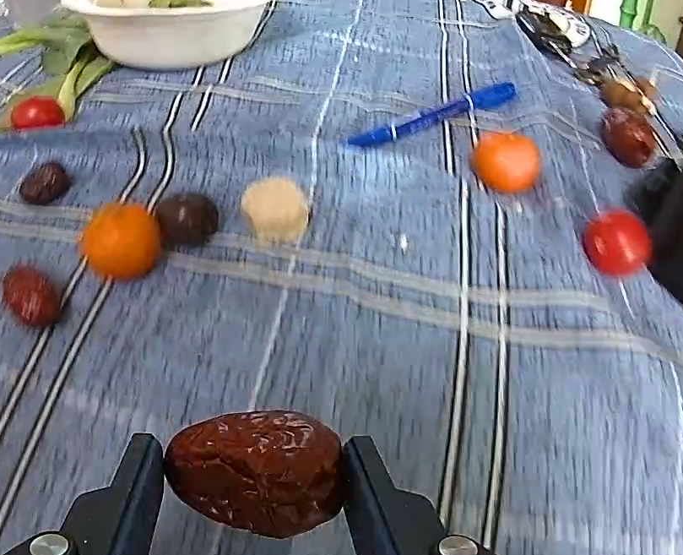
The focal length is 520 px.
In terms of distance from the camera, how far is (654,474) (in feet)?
0.485

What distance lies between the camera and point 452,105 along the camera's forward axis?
0.932 feet

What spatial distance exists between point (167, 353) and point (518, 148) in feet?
0.591

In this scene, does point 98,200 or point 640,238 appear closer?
point 640,238

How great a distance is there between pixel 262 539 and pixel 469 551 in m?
0.078

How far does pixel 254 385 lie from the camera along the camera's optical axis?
16.8 cm

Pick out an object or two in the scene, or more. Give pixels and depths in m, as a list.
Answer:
- held date [256, 474]: 0.100 m
- tabletop [551, 406]: 0.167 m
- tangerine [121, 239]: 0.179 m

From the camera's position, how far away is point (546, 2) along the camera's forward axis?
722 mm

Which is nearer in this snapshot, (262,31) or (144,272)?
(144,272)

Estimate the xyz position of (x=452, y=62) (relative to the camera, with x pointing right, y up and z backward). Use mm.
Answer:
(81, 149, -334)

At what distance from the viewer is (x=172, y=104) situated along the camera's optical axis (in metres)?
0.279

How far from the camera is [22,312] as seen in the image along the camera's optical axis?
16.7 centimetres

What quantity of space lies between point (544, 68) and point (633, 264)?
0.196 meters

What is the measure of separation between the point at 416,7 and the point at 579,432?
0.363m

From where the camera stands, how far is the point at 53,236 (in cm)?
20.8

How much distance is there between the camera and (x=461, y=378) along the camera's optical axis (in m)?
0.175

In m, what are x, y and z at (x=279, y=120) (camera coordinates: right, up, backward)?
(-0.031, 0.085, -0.270)

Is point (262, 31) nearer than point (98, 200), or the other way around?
point (98, 200)
